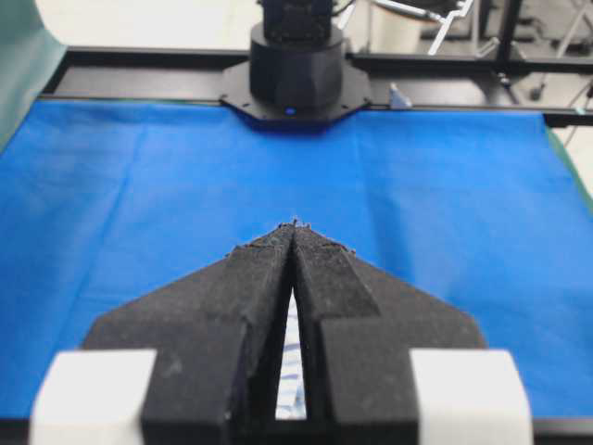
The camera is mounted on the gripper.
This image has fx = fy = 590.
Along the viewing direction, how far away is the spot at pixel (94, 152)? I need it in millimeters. 700 millimeters
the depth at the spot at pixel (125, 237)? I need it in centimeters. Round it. 59 centimeters
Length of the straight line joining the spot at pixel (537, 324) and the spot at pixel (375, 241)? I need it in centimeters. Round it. 17 centimeters
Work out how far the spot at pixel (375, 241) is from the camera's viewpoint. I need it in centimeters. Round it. 59 centimeters
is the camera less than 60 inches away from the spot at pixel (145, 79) yes
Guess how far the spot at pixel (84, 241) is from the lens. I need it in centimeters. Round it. 58 centimeters
